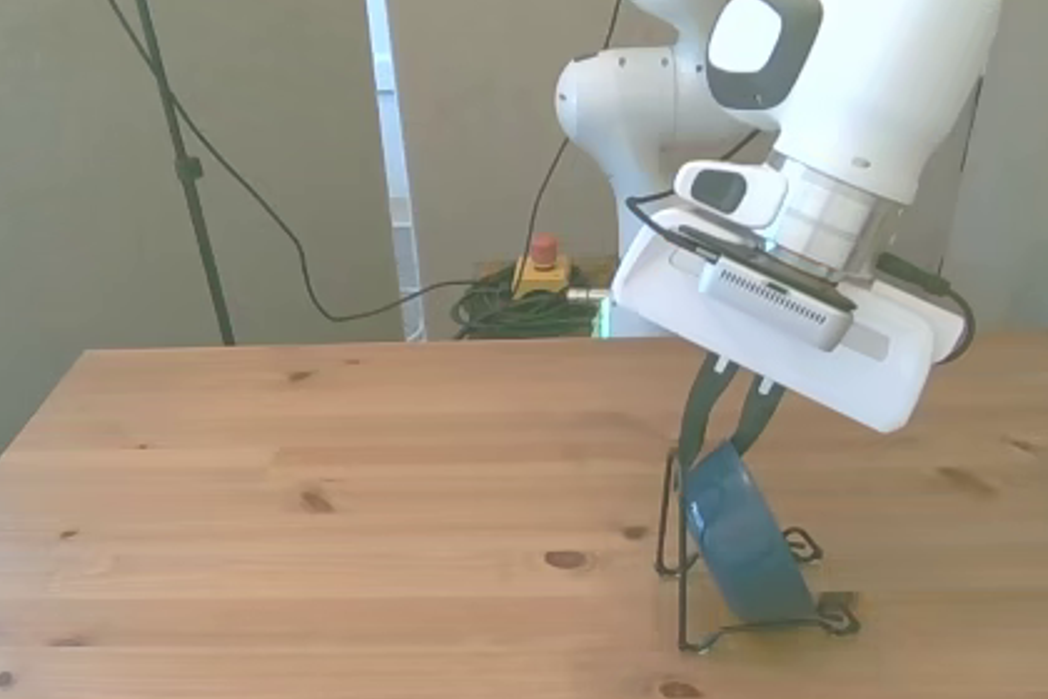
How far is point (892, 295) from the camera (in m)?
0.568
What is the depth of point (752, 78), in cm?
57.3
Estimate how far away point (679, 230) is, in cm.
60.1
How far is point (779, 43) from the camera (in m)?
0.559
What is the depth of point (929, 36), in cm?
50.6
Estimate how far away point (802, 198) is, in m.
0.548
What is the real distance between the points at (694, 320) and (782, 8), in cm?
18.6
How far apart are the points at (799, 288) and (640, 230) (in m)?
0.103
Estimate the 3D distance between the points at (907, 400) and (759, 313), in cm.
10.0
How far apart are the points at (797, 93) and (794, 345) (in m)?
0.146
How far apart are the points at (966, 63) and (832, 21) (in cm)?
7.5
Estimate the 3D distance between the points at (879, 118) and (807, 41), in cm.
6.7
